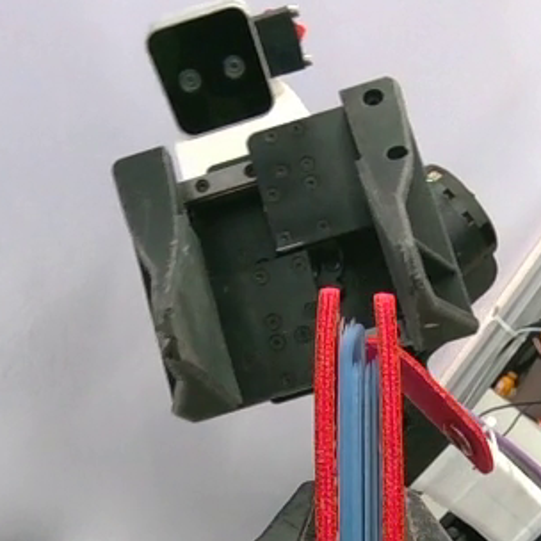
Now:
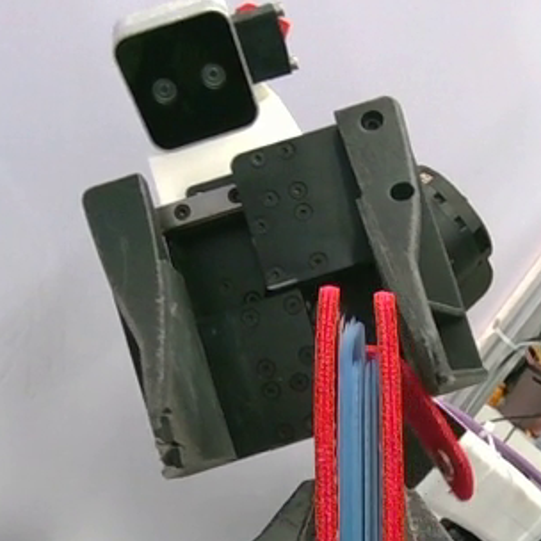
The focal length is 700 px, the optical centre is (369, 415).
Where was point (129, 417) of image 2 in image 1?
[133, 411]
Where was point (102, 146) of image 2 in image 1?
[100, 148]
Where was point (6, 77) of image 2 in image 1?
[1, 78]
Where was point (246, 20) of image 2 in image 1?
moved
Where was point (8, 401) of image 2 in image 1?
[14, 397]
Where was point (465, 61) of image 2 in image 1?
[455, 49]
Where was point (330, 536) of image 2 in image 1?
on the gripper
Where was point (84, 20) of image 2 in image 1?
[75, 20]
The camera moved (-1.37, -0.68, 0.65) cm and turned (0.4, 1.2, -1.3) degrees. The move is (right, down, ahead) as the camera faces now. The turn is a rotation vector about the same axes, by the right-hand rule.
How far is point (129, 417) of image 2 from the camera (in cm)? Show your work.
Same point in image 1: (133, 411)
Lens distortion: small
Without the rotation = (133, 411) rotated by (-0.4, -1.2, 1.3) degrees = (117, 410)
Parallax in x = 117 - 129 = -12 px
Pixels from centre = 117 - 369 = -252 px
Depth = (focal length · move right - pixels from centre · move ahead) / parallax = (700 · (-1.37) - (-252) · 0.65) / (-12) = (-959 - (-163.8)) / (-12) = -795.2 / (-12) = 66.3 cm
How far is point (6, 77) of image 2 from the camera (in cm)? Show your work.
Same point in image 1: (1, 78)
Lens distortion: too large to triangulate
Depth ≈ 46.8 cm
